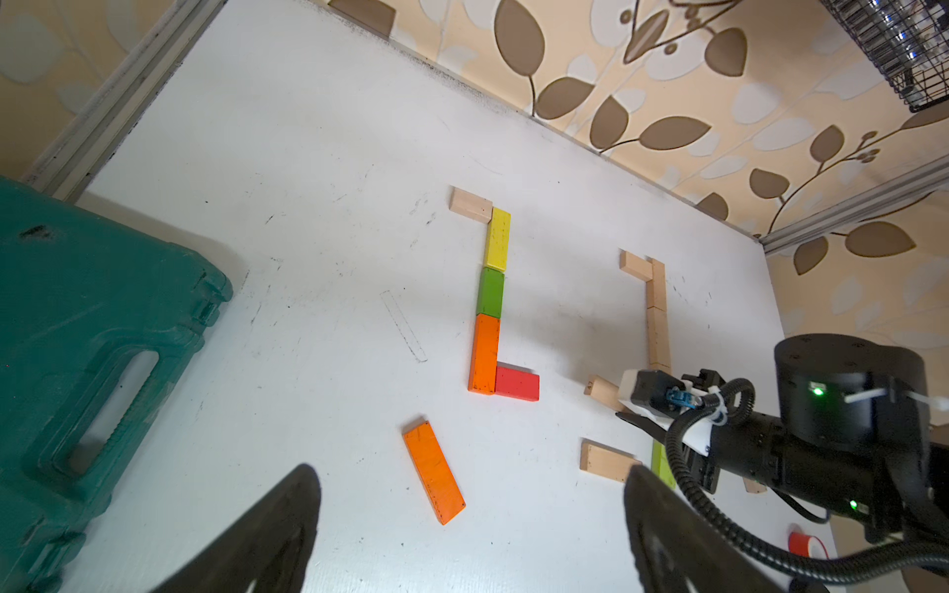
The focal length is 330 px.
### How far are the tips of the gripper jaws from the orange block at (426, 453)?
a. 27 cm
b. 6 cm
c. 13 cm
a.

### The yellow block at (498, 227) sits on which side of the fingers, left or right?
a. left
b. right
b.

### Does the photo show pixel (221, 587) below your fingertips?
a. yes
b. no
a.

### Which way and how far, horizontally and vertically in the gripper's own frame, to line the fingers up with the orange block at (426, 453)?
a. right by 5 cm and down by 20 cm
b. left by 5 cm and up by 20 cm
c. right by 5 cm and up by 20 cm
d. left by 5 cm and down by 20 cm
d.

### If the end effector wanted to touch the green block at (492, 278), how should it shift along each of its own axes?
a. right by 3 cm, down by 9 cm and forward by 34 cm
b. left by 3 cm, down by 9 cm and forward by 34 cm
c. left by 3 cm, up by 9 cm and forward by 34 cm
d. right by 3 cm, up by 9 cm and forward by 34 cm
a.

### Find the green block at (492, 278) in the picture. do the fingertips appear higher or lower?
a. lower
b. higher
a.

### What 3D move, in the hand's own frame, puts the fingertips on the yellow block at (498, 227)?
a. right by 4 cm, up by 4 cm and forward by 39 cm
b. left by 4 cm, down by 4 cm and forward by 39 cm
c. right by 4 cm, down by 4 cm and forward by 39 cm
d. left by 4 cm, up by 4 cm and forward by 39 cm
c.

